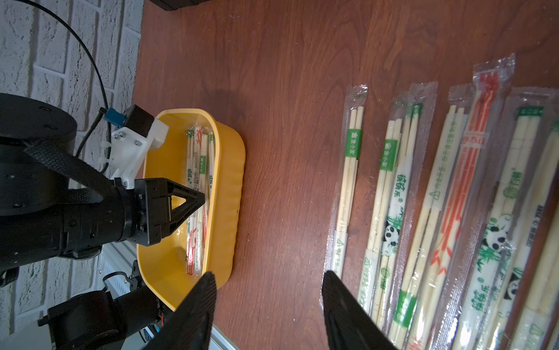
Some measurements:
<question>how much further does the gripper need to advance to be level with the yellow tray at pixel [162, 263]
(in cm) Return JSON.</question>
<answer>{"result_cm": 16.1}</answer>
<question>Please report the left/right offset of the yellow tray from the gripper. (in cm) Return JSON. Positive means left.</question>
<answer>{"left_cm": 18.2}</answer>
